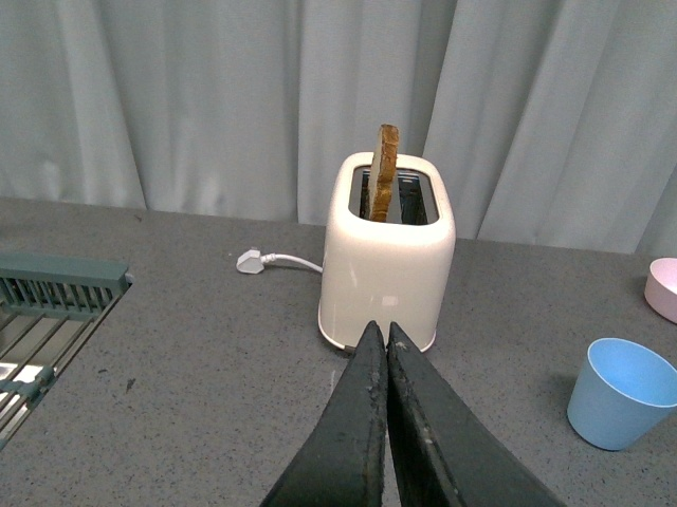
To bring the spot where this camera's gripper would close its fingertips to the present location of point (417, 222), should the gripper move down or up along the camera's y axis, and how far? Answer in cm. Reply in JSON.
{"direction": "up", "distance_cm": 6.0}

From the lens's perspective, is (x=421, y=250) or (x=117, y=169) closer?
(x=421, y=250)

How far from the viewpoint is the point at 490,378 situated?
462mm

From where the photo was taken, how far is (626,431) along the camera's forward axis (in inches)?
14.55

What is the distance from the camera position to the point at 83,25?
0.575 m

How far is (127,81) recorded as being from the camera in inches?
24.81

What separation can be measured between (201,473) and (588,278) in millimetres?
593

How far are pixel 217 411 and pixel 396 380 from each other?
0.372m

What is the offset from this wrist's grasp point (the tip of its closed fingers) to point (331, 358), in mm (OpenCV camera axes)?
(-17, 92, 369)

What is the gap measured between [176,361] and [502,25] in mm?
572

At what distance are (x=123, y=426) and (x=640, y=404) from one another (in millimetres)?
453

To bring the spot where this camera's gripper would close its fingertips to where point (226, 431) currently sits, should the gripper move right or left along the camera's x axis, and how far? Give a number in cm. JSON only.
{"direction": "left", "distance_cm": 11.3}

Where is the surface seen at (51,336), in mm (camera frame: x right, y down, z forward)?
(-366, 98, 535)

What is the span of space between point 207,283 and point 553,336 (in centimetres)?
45.4

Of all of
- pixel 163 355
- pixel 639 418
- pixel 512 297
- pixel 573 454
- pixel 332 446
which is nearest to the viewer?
pixel 332 446

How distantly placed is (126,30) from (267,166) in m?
0.269

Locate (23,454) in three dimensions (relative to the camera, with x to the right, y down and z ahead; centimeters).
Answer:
(-27.2, 16.9, 36.3)

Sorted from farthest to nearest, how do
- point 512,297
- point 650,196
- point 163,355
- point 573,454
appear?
1. point 650,196
2. point 512,297
3. point 163,355
4. point 573,454

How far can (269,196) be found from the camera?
0.714 meters

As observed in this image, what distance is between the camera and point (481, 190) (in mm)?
669

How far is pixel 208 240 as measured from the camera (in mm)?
665

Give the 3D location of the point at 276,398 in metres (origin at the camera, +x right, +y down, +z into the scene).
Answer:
(-0.061, 0.140, 0.423)

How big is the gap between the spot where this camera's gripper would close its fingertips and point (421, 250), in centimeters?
29.7

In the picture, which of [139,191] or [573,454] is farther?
[139,191]

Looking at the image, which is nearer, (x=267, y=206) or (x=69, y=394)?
(x=69, y=394)

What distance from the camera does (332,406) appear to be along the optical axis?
0.232 ft

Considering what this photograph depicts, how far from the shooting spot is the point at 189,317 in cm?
51.5
